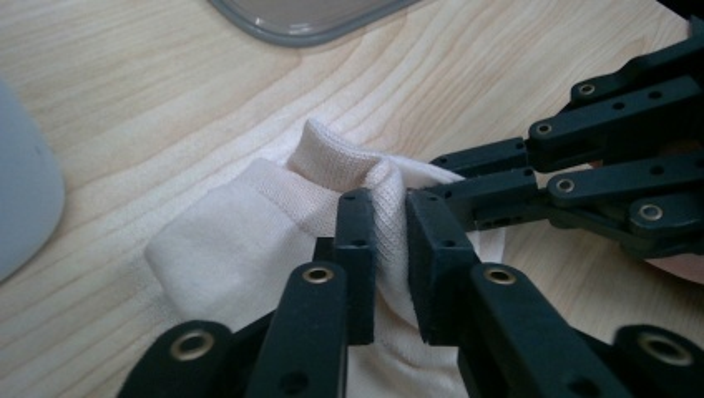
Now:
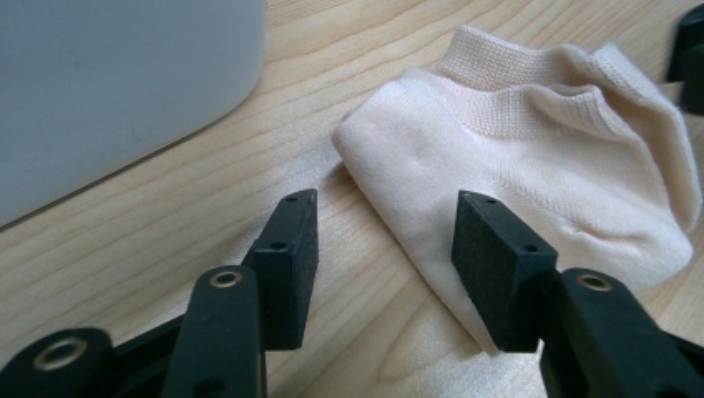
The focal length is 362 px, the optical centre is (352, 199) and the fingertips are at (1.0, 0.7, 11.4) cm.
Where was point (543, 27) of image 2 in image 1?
[411, 92]
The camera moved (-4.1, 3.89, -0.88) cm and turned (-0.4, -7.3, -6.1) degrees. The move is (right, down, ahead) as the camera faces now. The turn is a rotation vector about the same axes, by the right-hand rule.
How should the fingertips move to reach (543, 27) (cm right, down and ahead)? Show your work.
Match in image 1: (411, 92)
Lens distortion: small
With the camera's turn undone = (411, 92) rotated by (0.4, 7.3, 6.1) degrees = (471, 95)
Shift in x = 471 - 543 = -72 px
Pixels from centre = 471 - 352 = 119 px
Depth = (focal length * move right - pixels from centre * move ahead) / shift = (362 * (-4.1) - 119 * (-0.88)) / (-72) = (-1484.2 - (-104.72)) / (-72) = -1379.48 / (-72) = 19.2 cm
Right of the camera ≈ 10.3 cm
Down from the camera ≈ -9.3 cm
From the fingertips = (right, down, depth) - fingertips = (10.3, -9.3, 19.2) - (1.0, 0.7, 11.4) = (9.3, -10.0, 7.8) cm
Between the fingers? no
